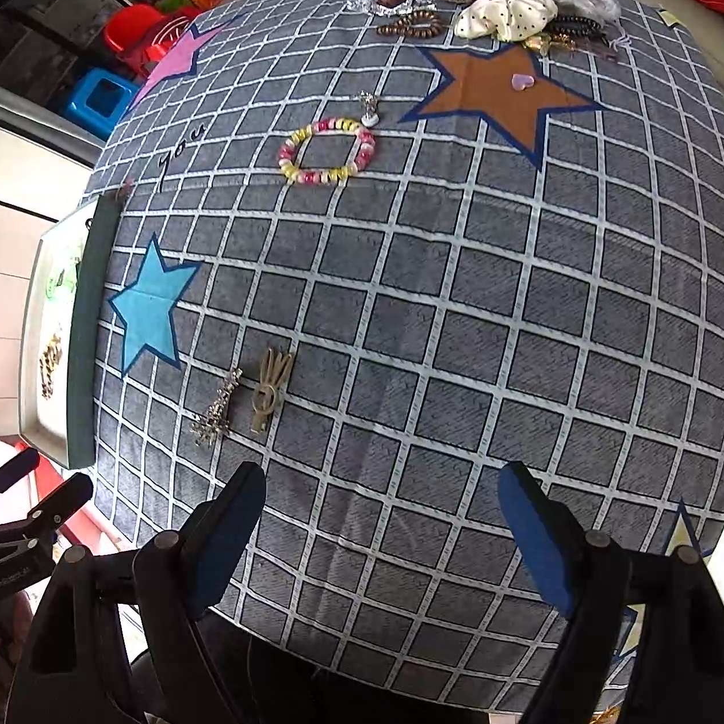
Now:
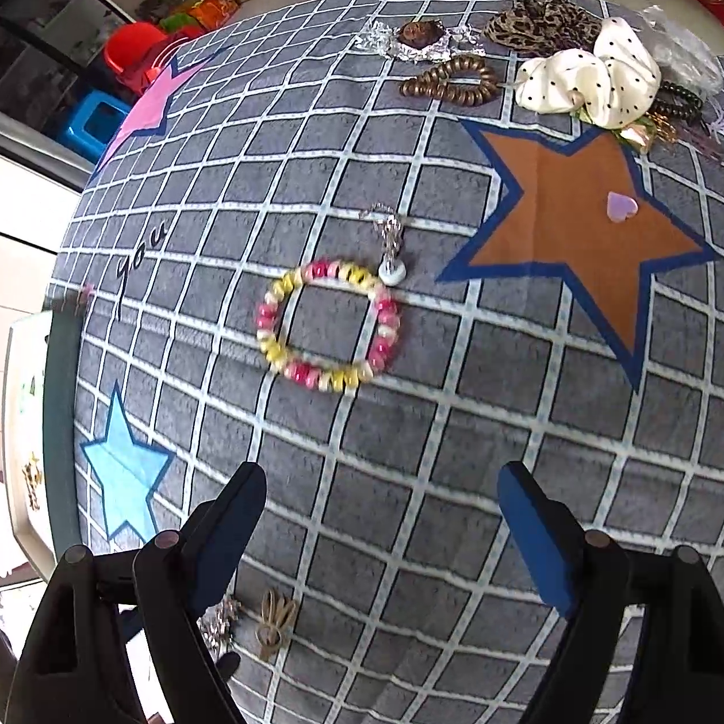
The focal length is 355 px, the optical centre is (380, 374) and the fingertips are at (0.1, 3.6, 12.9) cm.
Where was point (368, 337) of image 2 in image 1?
[354, 153]
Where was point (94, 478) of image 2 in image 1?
[118, 322]
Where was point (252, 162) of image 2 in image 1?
[274, 80]
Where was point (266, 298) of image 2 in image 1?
[287, 143]
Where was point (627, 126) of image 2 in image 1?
[528, 38]
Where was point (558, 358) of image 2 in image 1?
[479, 154]
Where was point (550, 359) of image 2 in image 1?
[474, 155]
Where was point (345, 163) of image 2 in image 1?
[340, 74]
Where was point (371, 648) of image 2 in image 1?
[356, 386]
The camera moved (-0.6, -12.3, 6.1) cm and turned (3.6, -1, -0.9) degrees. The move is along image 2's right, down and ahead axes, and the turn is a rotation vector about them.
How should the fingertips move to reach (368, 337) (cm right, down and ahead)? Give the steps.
Same point in image 1: (354, 153)
Lens distortion: too large to triangulate
Depth by eye ≈ 16.0 cm
Right of the camera = (x − centre x) × depth / focal length = (368 − 380) × 16.0 / 355 = -0.5 cm
Down from the camera = (y − centre y) × depth / focal length = (337 − 374) × 16.0 / 355 = -1.7 cm
Offset = (right, down, depth) − fingertips = (-0.5, -1.7, 16.0) − (0.1, 3.6, 12.9) = (-0.6, -5.3, 3.1) cm
Would closing now pinch that exact spot? no
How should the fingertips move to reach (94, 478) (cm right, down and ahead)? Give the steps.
Same point in image 1: (118, 322)
Lens distortion: too large to triangulate
Depth by eye ≈ 21.3 cm
Right of the camera ≈ -23.7 cm
Down from the camera ≈ 8.6 cm
Offset = (right, down, depth) − fingertips = (-23.7, 8.6, 21.3) − (0.1, 3.6, 12.9) = (-23.8, 5.0, 8.4) cm
Would closing now pinch that exact spot? no
